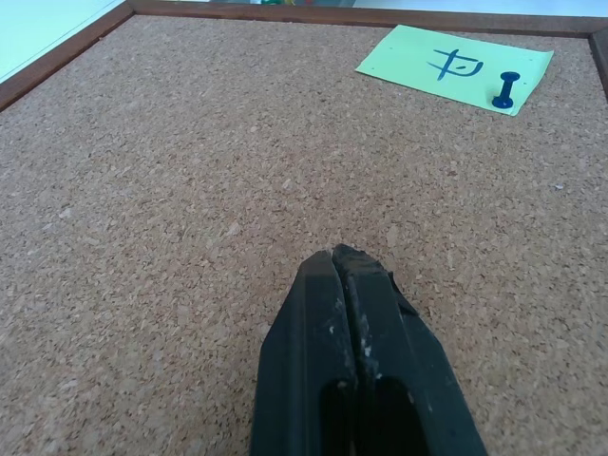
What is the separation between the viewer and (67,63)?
204 millimetres

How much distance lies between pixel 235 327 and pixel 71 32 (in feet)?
0.916

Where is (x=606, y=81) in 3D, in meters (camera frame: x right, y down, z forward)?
(0.125, -0.062, 0.153)

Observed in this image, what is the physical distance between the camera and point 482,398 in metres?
0.082

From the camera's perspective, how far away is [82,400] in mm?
88

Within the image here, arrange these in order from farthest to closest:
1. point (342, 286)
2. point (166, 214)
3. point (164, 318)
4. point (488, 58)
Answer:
point (488, 58) → point (166, 214) → point (164, 318) → point (342, 286)

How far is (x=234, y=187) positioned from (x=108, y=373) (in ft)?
0.223

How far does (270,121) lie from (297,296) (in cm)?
9.7

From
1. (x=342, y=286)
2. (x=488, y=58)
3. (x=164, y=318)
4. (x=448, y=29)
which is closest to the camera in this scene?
(x=342, y=286)

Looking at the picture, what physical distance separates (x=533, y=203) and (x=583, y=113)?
0.058 metres

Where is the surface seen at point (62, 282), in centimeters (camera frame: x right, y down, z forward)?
(-7.2, 1.6, 11.0)

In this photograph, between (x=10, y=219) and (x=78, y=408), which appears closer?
(x=78, y=408)

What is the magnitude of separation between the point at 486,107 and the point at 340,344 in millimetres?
129

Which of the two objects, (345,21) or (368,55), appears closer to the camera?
(368,55)

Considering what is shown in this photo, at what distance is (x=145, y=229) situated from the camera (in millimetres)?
121

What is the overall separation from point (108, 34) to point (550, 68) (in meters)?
0.242

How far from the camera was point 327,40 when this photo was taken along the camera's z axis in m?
0.196

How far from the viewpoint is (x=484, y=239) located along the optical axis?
0.356ft

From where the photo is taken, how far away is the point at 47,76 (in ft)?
0.641

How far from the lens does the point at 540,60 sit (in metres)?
0.167

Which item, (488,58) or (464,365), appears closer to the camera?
(464,365)

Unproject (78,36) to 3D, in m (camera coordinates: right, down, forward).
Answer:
(-0.136, -0.117, 0.221)

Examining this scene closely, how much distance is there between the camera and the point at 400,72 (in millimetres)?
170
